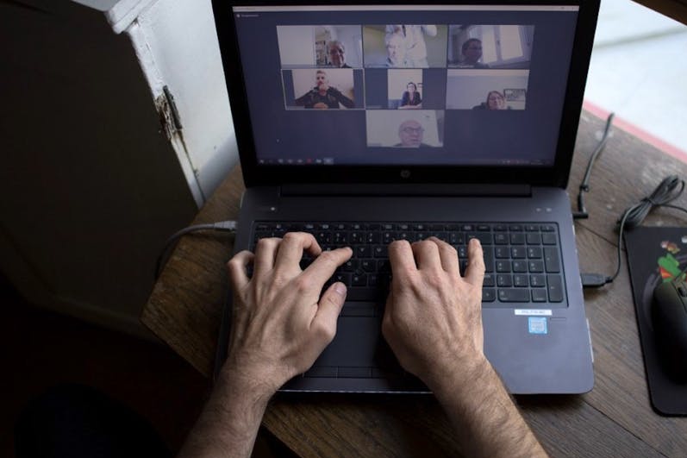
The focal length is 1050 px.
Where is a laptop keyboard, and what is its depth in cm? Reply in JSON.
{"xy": [500, 242], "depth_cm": 113.7}
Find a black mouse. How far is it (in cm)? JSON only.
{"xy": [685, 331], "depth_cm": 106.2}
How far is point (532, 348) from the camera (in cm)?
107.0
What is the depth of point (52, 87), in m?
1.210
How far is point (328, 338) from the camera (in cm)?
105.1
